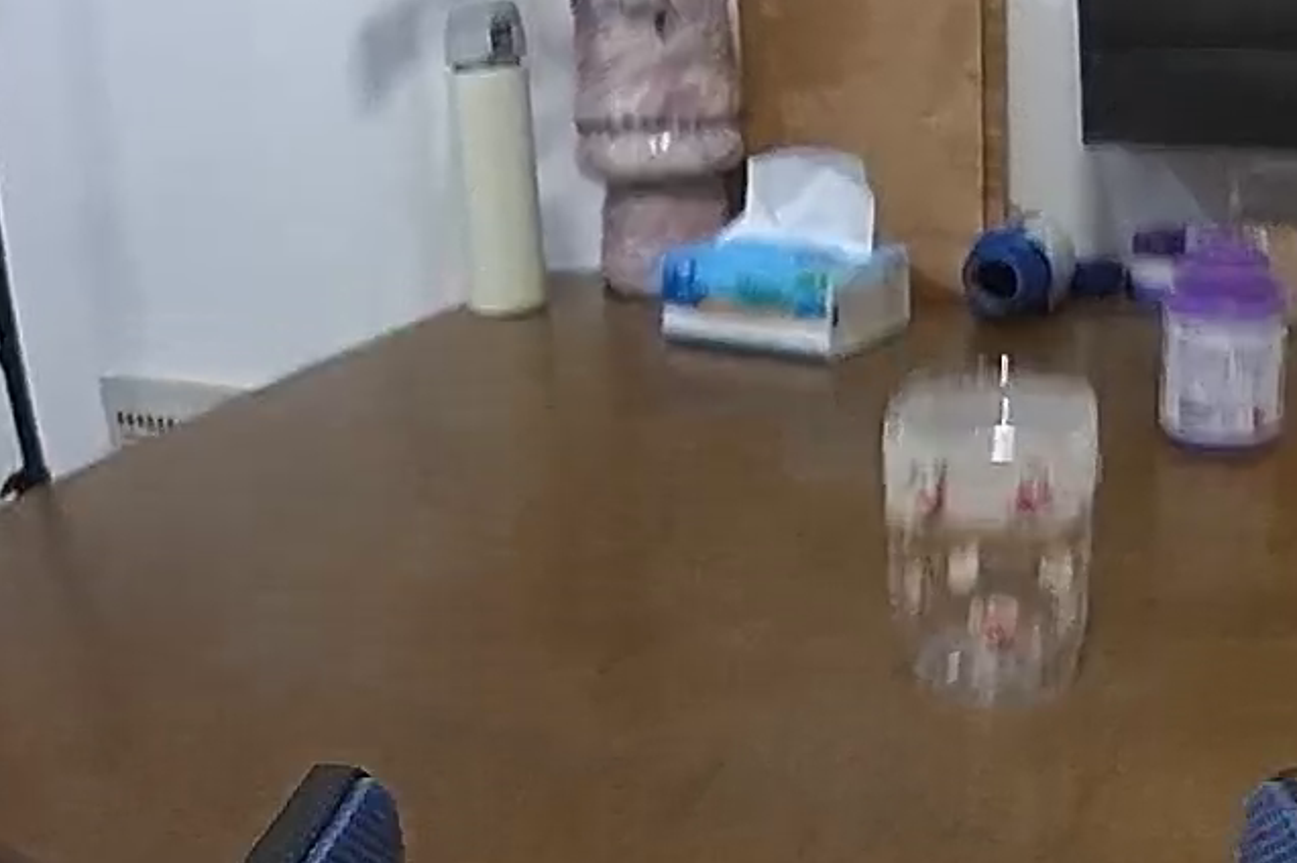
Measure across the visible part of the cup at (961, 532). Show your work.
True size ~ 6.2 cm
Edge pixels: (886, 532), (1092, 532)
Apparent size = 1092 - 886 = 206 px
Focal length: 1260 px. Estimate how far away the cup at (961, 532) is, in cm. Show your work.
Depth = focal length * true size / apparent size = 1260 * 6.2 / 206 = 37.9 cm
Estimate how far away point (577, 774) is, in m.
0.36
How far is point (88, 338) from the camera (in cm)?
144.0
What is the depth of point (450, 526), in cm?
54.4
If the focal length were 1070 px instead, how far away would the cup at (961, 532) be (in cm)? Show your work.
Depth = focal length * true size / apparent size = 1070 * 6.2 / 206 = 32.2 cm
